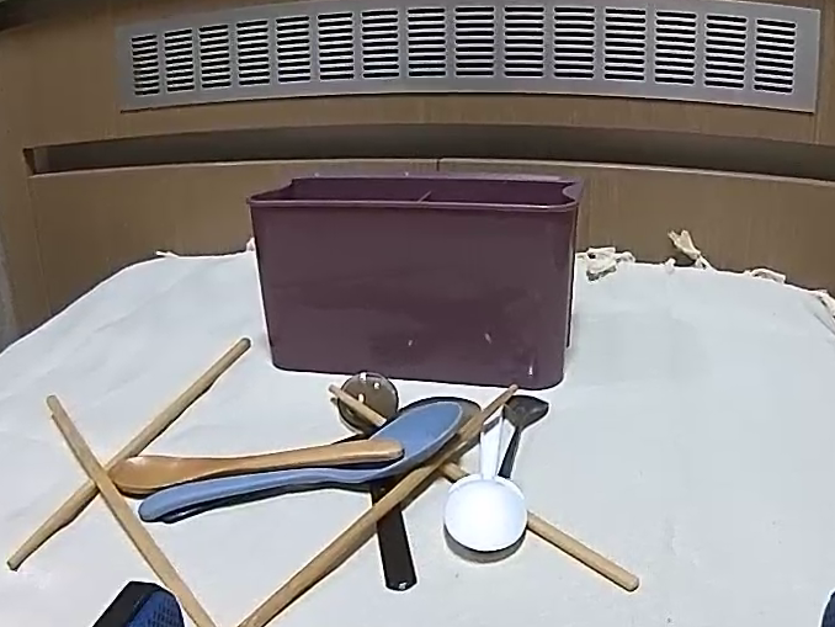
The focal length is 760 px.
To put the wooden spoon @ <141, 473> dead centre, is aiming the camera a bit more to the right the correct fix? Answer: no
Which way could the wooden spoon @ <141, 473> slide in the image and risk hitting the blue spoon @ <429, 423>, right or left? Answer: right
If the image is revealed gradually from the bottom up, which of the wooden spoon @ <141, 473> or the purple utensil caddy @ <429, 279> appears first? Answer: the wooden spoon
